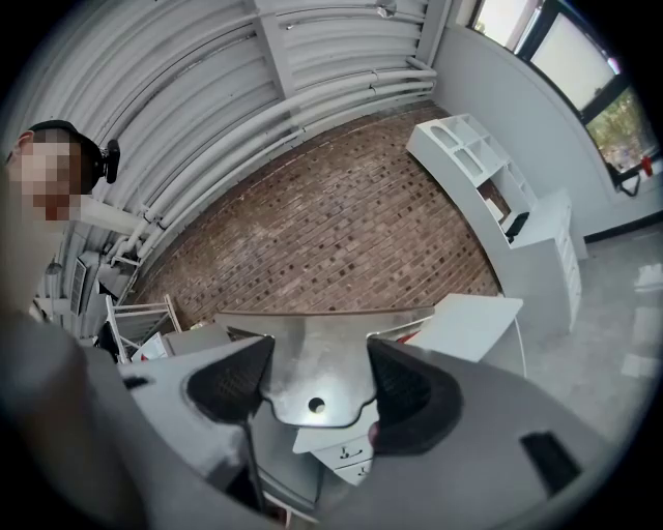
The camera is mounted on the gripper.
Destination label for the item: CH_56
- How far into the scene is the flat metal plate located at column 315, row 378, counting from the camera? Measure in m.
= 0.075
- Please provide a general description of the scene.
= The wide-angle view shows an indoor room with a brown brick surface, white pipes, pale ribbed panelling and white furniture. A window is visible at the upper right, and a person wearing a dark head covering appears at the left. Gripper fingers occupy the foreground.
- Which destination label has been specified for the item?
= CH_56
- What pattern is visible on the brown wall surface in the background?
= Rows of bricks
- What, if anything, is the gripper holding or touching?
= The gripper is holding a flat, silver-coloured metal piece with a hole in it between its black fingers.
